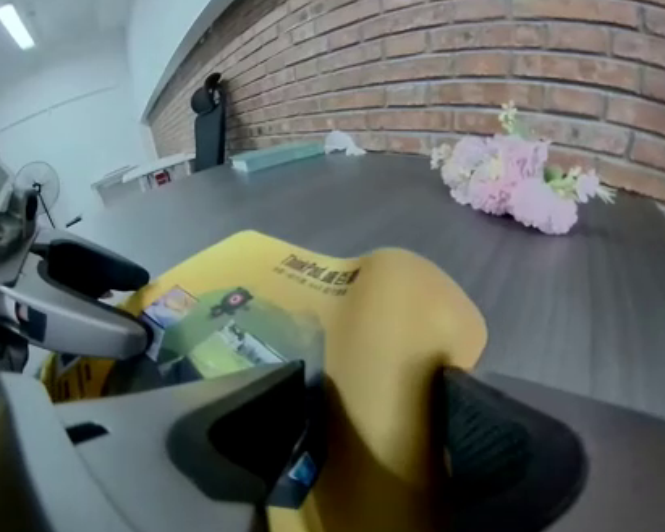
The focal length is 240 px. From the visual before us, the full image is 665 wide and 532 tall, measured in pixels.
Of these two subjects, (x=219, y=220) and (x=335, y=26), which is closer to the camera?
(x=219, y=220)

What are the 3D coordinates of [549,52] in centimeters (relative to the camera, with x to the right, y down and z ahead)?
(36.5, -37.5, 22.7)

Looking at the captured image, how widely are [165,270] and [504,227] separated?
0.357 metres

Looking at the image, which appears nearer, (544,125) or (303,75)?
(544,125)

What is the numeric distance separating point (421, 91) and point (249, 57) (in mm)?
809

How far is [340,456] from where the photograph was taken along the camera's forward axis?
9.1cm

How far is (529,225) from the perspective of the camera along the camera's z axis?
20.2 cm

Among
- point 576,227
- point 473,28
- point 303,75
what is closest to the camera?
point 576,227

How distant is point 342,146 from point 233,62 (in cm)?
79.8

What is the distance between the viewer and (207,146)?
3.518 ft

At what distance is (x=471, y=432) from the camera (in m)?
0.063

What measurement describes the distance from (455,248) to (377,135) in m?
0.517

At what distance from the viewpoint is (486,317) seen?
0.130m

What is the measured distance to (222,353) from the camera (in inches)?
5.64

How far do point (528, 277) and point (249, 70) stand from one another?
47.02 inches

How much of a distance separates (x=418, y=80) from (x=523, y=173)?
16.31 inches

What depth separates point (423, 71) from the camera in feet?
1.369

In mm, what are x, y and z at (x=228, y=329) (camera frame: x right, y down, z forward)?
(-69, 42, 159)

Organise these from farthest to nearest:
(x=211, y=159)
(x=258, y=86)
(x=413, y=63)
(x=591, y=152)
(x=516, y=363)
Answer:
1. (x=211, y=159)
2. (x=258, y=86)
3. (x=413, y=63)
4. (x=591, y=152)
5. (x=516, y=363)

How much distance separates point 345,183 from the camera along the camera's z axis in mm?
399

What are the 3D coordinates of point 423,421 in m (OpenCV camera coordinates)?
(0.035, 0.066, 0.089)

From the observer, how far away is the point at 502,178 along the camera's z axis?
197 millimetres

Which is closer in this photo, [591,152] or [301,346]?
[301,346]
